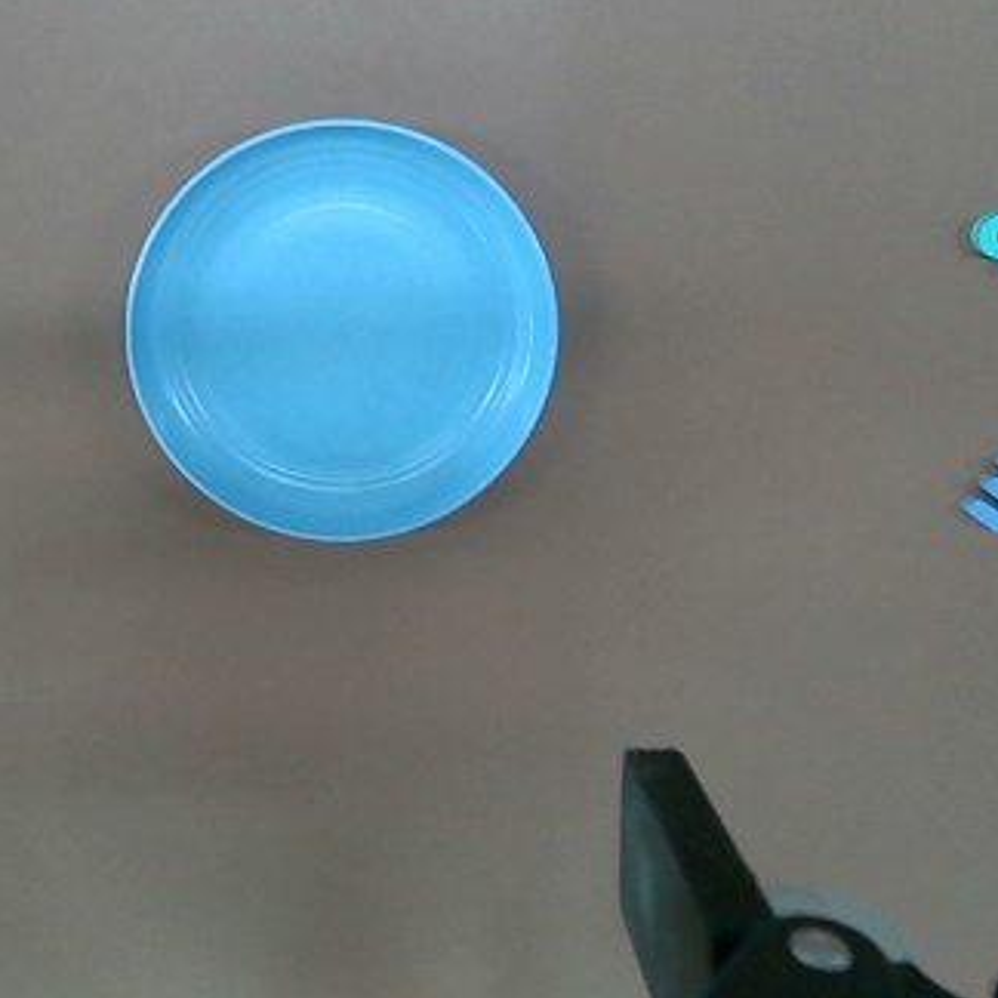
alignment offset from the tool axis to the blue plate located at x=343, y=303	right 0.7 cm, up 3.7 cm
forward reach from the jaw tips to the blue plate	40.4 cm
